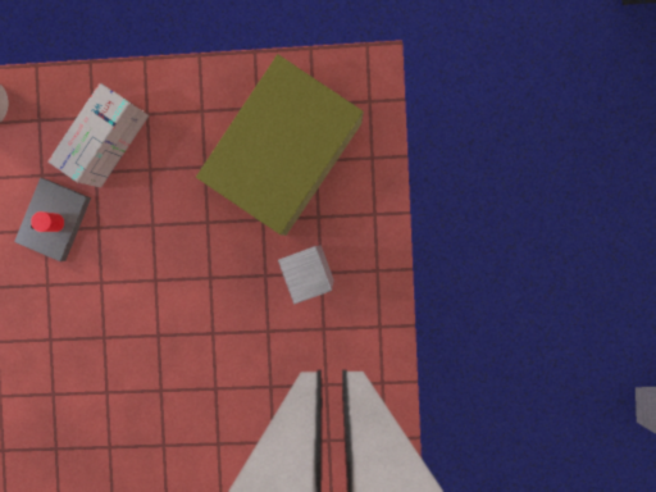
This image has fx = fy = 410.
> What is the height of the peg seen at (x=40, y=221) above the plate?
1.9 cm
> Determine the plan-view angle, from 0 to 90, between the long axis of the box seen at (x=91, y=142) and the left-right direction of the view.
55 deg
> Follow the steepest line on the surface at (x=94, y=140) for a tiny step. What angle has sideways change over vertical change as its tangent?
89 deg
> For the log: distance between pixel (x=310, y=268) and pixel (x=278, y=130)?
13.2 cm
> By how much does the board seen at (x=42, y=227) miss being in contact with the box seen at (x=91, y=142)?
1.4 cm
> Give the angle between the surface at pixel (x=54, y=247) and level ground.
0 deg
